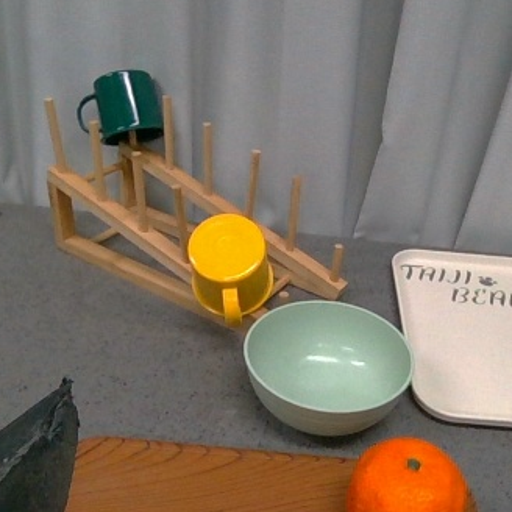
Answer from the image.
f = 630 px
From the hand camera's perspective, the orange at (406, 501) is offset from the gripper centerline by 216 millimetres down.
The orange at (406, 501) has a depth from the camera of 360 millimetres.
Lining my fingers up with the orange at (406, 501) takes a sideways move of 67 millimetres right.
